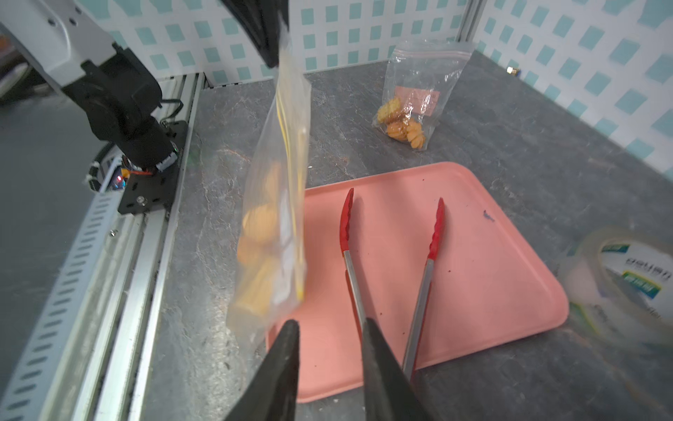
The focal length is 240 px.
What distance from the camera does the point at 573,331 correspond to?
0.234m

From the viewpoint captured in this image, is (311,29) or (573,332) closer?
(573,332)

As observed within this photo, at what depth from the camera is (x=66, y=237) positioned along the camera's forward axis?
315mm

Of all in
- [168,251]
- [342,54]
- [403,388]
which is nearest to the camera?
[403,388]

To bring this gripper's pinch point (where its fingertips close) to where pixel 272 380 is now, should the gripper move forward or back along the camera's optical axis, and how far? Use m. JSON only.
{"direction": "back", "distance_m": 0.030}

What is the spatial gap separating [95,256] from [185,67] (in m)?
0.470

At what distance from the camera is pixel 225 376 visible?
0.725 feet

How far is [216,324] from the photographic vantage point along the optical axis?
0.248 m

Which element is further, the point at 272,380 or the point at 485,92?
the point at 485,92

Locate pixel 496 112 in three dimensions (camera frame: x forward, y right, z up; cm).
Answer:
(45.4, 31.8, 16.3)

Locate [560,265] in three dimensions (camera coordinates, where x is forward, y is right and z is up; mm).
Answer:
(262, 255, -64)

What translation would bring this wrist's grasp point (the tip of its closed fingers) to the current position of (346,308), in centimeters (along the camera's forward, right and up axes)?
(15.5, 1.6, -5.3)

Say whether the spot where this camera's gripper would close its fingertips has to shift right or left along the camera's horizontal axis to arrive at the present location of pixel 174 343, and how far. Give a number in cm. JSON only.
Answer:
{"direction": "left", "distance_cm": 16.0}

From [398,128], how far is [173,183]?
14.48 inches

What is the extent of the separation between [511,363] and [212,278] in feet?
1.048

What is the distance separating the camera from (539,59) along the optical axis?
519 millimetres

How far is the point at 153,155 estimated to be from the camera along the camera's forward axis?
1.162ft

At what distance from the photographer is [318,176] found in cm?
37.1

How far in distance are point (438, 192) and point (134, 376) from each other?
1.308 feet

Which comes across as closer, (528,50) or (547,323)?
(547,323)

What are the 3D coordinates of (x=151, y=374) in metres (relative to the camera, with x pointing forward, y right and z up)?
(0.224, -0.171, -0.152)

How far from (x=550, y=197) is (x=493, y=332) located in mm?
220

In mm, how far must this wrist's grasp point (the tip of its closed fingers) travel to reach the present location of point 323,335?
158

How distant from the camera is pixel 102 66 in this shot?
0.900 feet

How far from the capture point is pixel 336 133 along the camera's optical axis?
0.434 metres

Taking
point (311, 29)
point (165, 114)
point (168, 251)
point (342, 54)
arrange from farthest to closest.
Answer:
point (342, 54) > point (311, 29) > point (165, 114) > point (168, 251)

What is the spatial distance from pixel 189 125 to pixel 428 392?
1.751ft
